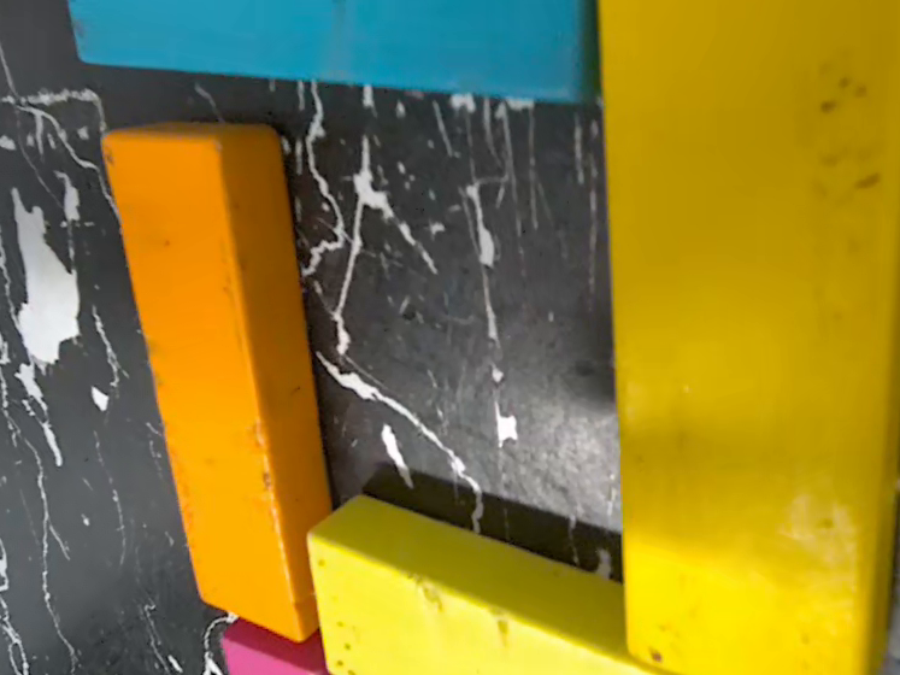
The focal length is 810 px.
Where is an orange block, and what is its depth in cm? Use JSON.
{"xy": [196, 176], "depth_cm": 12.6}
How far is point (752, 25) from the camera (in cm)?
7.5
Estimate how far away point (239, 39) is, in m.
0.11
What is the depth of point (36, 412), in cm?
21.0
